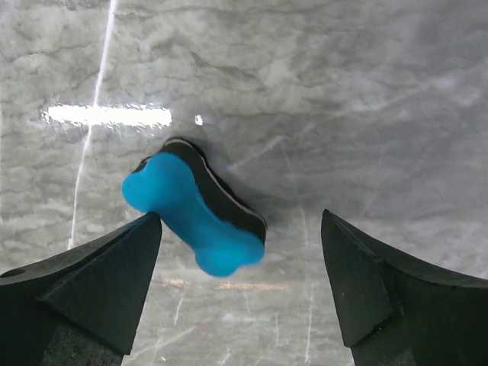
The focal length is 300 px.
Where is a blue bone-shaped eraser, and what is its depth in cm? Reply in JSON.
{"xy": [173, 184], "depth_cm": 12.9}
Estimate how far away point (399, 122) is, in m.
0.13
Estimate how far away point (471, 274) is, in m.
0.18
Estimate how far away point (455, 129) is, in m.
0.13
